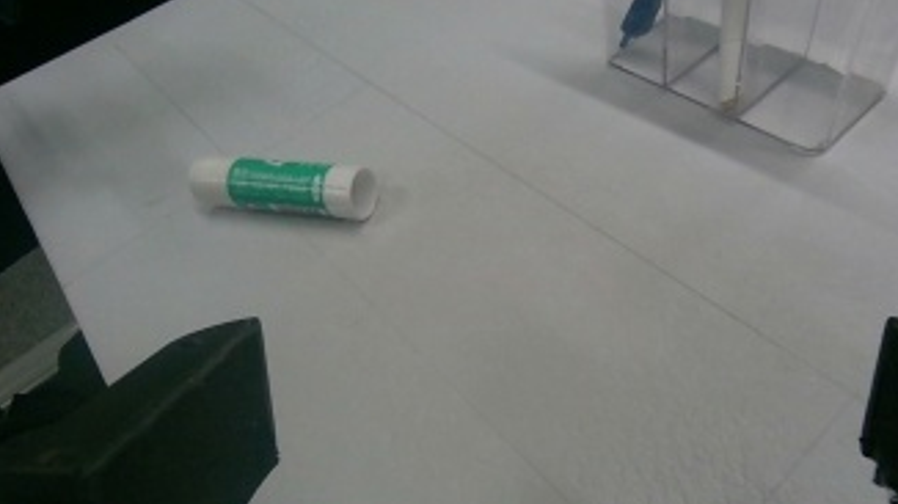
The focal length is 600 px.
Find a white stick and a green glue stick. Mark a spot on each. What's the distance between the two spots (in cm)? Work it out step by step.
White stick: at (728, 95), depth ≈ 27.3 cm
Green glue stick: at (290, 185), depth ≈ 28.2 cm
Gap in the image plane ≈ 20.7 cm
Depth gap = 28.2 − 27.3 = 0.9 cm
Straight-line distance = √(gap in the image plane² + depth gap²) = √(20.7² + 0.9²) = 20.7 cm
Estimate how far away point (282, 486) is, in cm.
22.0
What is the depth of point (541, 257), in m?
0.257
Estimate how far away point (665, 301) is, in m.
0.233
